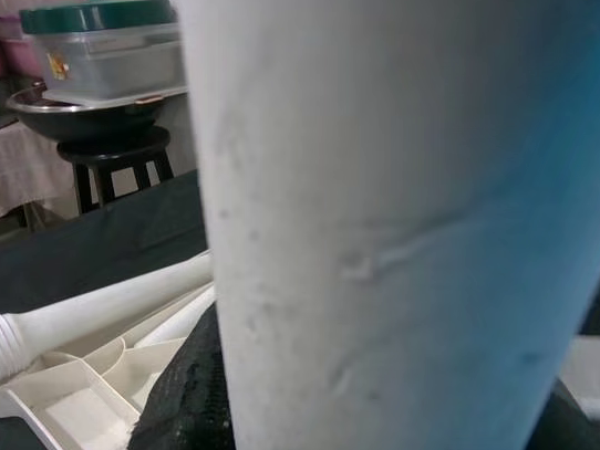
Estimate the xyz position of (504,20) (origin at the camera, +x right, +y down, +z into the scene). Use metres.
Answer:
(0.019, -0.019, 0.042)

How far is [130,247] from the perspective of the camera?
1.830 ft

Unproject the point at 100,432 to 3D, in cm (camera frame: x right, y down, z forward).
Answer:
(-14.6, 15.2, 31.7)

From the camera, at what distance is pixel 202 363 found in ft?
0.221

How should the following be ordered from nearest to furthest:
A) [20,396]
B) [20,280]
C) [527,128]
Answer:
[527,128], [20,396], [20,280]

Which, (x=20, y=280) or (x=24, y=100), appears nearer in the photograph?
(x=20, y=280)

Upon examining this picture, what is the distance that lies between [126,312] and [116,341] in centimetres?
2.7

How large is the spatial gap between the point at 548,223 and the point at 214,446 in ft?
0.170

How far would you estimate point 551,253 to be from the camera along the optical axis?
0.170ft

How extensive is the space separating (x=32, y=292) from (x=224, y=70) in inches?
20.74

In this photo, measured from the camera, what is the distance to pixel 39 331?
342 millimetres

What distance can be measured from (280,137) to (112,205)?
66.2cm

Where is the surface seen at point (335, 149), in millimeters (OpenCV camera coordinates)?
(4, -8, 48)

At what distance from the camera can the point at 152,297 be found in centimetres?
41.8

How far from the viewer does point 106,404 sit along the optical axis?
1.102 ft

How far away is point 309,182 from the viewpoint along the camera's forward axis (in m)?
0.050

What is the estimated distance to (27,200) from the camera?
3.444 ft

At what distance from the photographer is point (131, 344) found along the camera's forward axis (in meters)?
0.383

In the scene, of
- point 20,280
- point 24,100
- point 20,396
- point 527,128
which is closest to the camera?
point 527,128

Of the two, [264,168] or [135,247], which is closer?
[264,168]

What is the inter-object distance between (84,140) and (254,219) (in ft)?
3.347

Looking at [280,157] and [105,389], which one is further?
[105,389]
